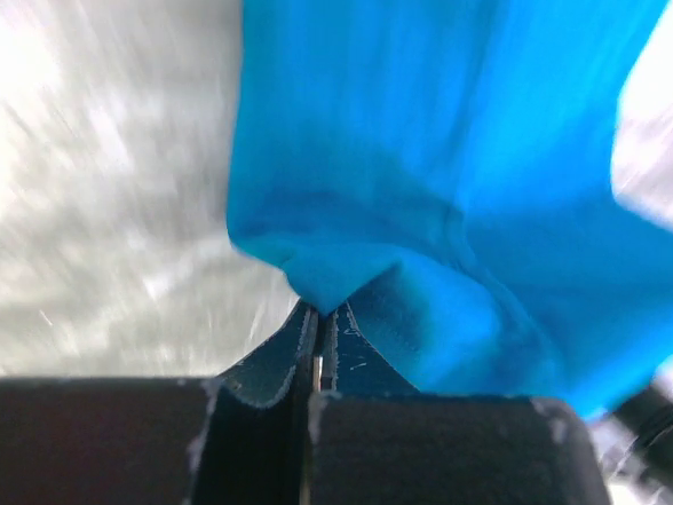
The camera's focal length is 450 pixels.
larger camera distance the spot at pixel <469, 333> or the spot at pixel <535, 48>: spot at pixel <535, 48>
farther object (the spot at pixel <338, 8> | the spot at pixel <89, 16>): spot at pixel <338, 8>
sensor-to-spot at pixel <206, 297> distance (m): 0.198
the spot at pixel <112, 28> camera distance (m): 0.130
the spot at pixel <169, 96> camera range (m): 0.146
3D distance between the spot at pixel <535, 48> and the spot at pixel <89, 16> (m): 0.170
